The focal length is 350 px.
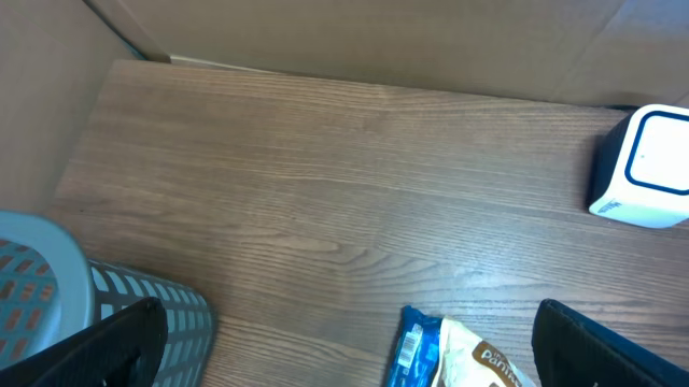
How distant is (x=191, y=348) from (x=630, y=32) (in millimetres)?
590

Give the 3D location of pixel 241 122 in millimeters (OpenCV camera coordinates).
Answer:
(-167, -117, 558)

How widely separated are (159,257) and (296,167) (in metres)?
0.238

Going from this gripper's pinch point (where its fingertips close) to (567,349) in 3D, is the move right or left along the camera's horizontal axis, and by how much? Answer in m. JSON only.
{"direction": "right", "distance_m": 0.051}

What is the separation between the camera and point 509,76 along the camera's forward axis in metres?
0.482

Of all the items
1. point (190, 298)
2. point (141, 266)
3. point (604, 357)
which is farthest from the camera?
point (141, 266)

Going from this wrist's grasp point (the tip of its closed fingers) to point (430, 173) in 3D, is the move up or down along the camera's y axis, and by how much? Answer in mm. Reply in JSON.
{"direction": "up", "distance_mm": 64}

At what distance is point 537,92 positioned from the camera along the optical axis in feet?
1.634

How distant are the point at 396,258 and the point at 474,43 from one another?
295 mm

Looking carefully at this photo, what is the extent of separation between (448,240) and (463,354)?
0.138 metres

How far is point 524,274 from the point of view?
17.20 inches

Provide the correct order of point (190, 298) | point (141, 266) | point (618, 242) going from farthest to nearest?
point (141, 266), point (618, 242), point (190, 298)

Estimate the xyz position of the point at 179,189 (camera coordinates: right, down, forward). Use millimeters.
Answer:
(-256, -8, 536)

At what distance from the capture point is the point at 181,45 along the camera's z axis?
618mm

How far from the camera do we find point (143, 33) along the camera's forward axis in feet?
2.028

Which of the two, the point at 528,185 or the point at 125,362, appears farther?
the point at 528,185

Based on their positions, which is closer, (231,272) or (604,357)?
(604,357)

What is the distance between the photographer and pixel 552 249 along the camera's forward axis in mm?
442

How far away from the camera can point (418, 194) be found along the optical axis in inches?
19.14

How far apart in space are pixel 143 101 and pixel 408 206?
48.2 centimetres

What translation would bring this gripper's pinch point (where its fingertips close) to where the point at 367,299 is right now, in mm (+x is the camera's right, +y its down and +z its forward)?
(29, 101, 357)

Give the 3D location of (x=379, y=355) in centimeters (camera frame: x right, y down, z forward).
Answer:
(4.1, 19.8, 43.0)

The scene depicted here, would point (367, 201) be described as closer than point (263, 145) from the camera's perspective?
Yes

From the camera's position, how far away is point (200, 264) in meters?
0.494

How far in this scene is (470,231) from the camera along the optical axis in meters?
0.462

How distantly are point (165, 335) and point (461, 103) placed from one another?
51.5 cm

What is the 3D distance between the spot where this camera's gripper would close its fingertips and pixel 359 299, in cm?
37.2
